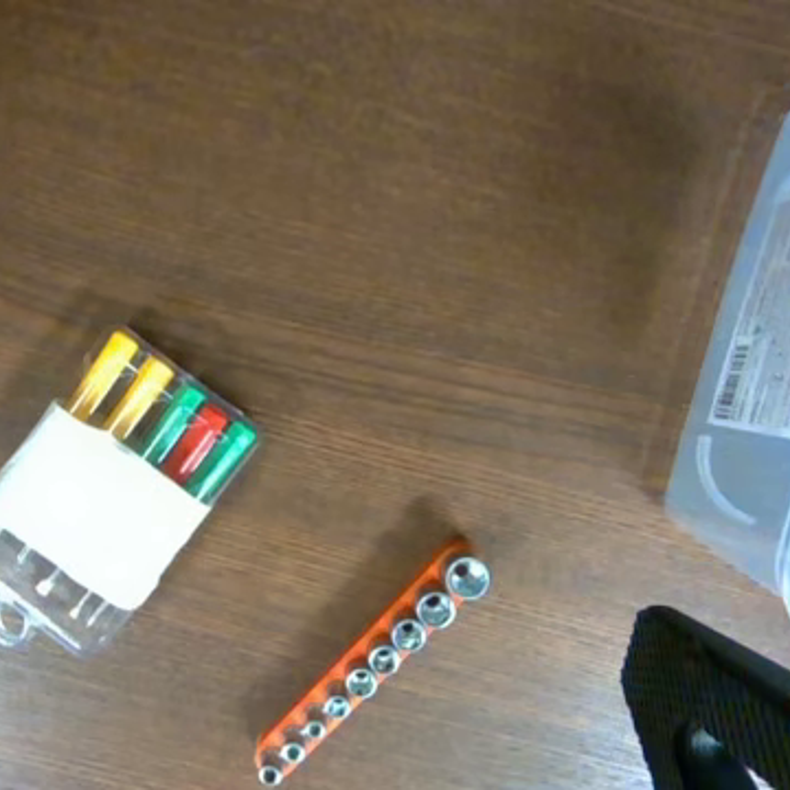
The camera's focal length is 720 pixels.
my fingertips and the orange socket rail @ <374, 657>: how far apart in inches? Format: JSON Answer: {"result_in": 7.4}
